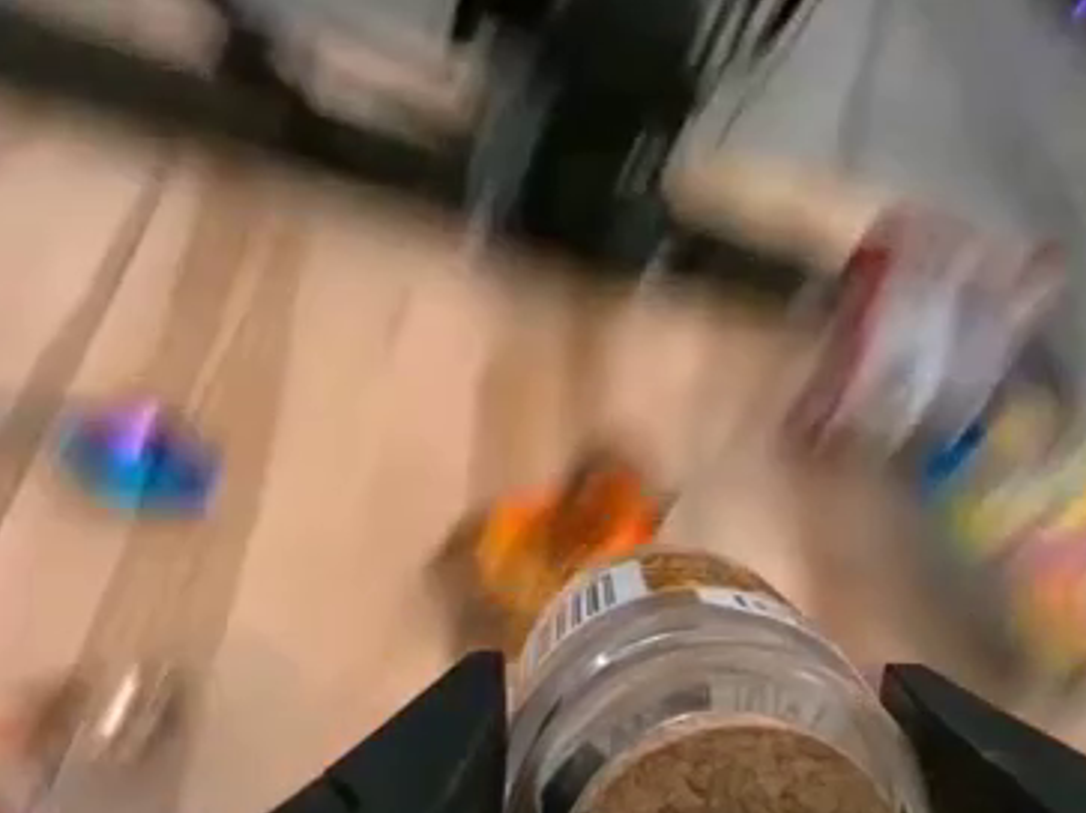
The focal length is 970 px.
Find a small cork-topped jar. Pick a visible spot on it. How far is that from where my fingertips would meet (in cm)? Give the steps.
Where the fingertips would meet: at (705, 700), depth: about 10.9 cm
Small cork-topped jar: at (713, 802), depth: about 7.8 cm
Ahead = object depth - fingertip depth = 7.8 - 10.9 = -3.1 cm
Right of the fingertips: about -0.2 cm
Down from the fingertips: about 0.3 cm
Total distance = sqrt(ahead^2 + right^2 + down^2) = sqrt((-3.1)^2 + (-0.2)^2 + 0.3^2) = 3.1 cm
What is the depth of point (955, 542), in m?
0.481
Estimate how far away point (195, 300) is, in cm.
48.0
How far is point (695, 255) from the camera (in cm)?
61.8
